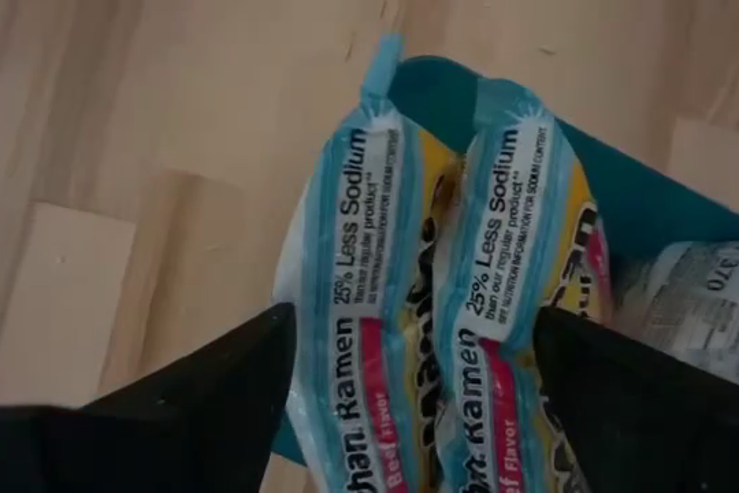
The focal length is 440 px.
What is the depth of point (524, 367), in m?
0.104
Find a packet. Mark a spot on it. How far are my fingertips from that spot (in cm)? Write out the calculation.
Where the fingertips would meet: at (423, 328), depth ≈ 11.0 cm
Packet: at (356, 262), depth ≈ 10.3 cm
Ahead = object depth - fingertip depth = 10.3 - 11.0 = -0.7 cm
Right of the fingertips ≈ -1.6 cm
Down from the fingertips ≈ -1.6 cm
Total distance = √(ahead² + right² + down²) = √((-0.7)² + (-1.6)² + (-1.6)²) = 2.4 cm
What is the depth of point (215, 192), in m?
0.193
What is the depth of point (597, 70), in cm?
21.4
